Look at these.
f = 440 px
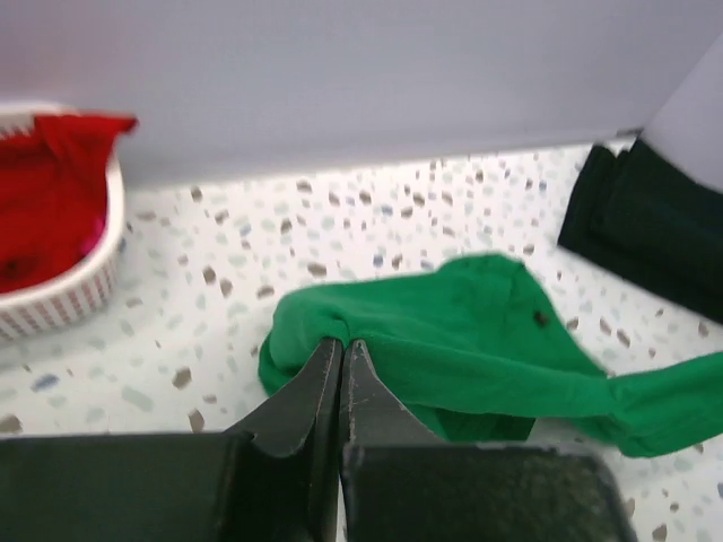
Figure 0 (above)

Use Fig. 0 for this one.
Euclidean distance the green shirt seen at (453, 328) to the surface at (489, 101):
0.354 m.
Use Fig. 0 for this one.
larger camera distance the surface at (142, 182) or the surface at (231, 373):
The surface at (142, 182).
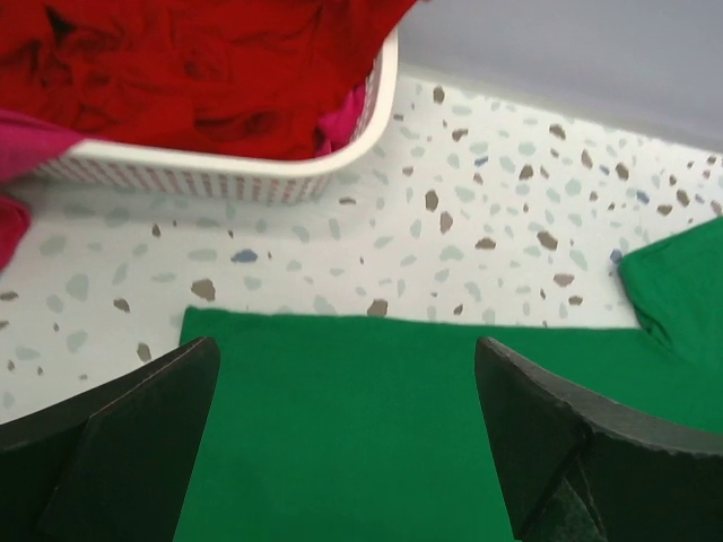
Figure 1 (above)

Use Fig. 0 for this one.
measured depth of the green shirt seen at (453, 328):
0.442 m.
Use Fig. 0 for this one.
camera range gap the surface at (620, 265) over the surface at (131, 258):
0.089 m.
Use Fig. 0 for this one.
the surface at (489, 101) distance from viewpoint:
0.615 m.
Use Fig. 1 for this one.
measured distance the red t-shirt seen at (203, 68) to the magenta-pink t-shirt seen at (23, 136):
0.131 m.
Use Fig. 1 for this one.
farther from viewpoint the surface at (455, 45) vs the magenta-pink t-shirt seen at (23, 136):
The surface at (455, 45).
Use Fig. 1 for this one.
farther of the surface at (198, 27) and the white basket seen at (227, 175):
The surface at (198, 27).
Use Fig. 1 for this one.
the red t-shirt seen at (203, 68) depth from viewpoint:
0.322 m.
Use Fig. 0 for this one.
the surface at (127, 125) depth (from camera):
0.393 m.
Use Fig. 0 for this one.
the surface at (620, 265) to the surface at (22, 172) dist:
0.669 m.
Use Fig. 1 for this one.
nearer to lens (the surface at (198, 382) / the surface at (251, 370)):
The surface at (198, 382).
